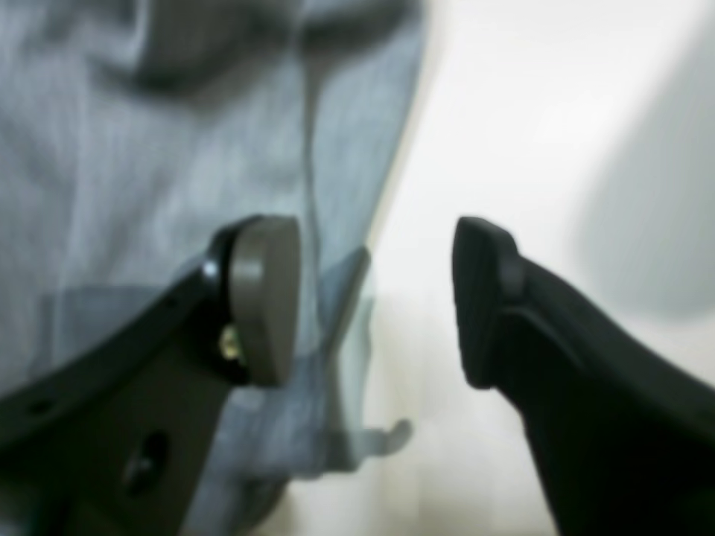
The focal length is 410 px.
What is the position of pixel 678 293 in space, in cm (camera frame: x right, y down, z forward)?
(12.8, 1.0, 15.6)

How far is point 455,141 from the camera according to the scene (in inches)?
5.92

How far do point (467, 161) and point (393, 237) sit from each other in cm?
3.9

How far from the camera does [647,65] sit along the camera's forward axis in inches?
5.58

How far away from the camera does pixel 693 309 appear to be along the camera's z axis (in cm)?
15.7

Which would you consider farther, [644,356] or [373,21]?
[373,21]

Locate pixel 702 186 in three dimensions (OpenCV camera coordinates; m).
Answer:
(0.131, -0.031, 0.148)

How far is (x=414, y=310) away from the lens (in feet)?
0.53

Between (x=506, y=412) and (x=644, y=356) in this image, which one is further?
(x=506, y=412)

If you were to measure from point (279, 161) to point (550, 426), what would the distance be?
12.3 centimetres

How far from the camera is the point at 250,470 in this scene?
0.17 m

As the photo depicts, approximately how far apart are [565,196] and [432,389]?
3.65 inches

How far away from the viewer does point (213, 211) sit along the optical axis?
0.16 metres

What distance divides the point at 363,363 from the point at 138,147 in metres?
0.12

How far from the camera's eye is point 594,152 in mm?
148

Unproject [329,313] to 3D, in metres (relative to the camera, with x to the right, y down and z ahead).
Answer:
(-0.011, 0.017, 0.158)

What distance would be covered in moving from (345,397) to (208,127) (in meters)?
0.12

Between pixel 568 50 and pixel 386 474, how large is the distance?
7.18 inches

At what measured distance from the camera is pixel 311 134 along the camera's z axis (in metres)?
0.15

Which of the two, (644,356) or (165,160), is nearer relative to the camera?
(644,356)

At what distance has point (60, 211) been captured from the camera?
0.529 ft
